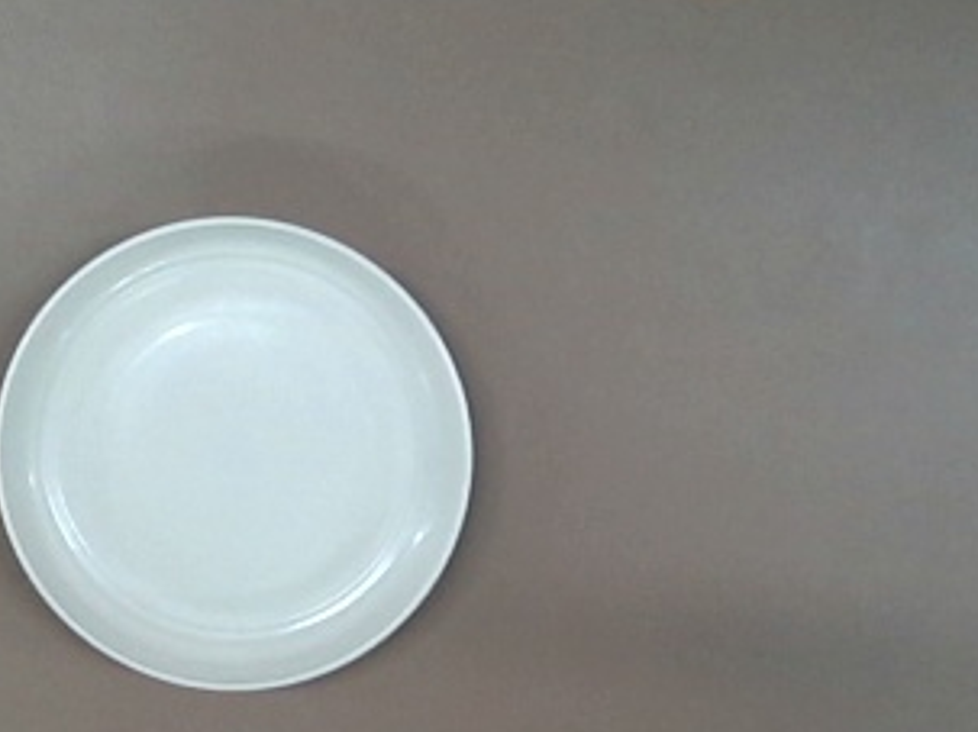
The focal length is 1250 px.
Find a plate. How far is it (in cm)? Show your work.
Location: (237, 453)
Edges: (234, 220), (234, 688)
Apparent span = 688 - 220 = 468 px
Actual span: about 19.7 cm
Distance from the camera = focal length * actual span / apparent span = 1250 * 19.7 / 468 = 52.6 cm
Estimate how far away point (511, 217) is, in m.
0.53
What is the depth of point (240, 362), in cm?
53.0
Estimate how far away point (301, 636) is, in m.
0.55
